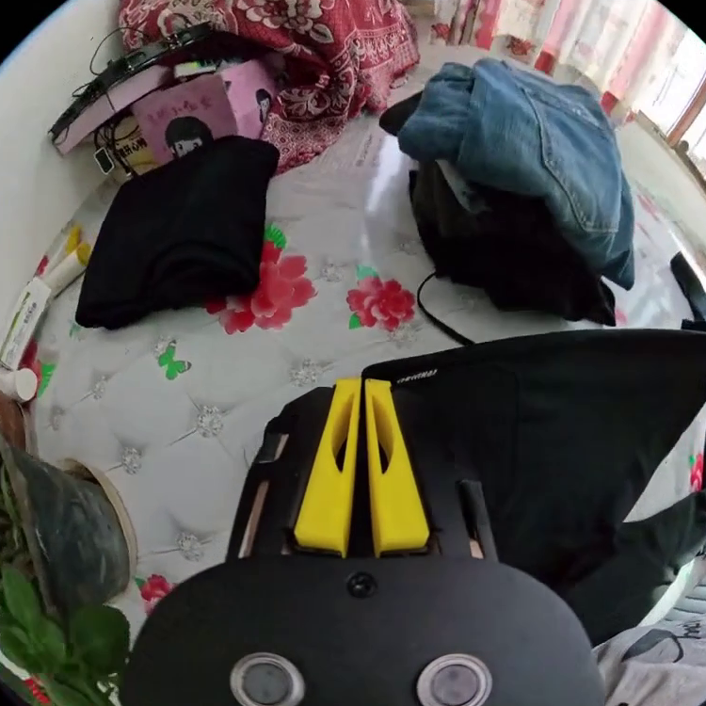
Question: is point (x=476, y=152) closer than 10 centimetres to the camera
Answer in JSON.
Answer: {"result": false}

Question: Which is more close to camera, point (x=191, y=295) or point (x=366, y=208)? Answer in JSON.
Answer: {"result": "point (x=191, y=295)"}

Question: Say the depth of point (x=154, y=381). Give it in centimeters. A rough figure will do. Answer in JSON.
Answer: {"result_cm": 29}

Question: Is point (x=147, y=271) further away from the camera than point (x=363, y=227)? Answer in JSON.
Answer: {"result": false}

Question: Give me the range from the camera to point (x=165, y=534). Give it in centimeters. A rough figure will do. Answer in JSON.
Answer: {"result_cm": 22}

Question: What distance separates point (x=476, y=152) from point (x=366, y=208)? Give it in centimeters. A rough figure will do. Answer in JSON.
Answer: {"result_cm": 24}

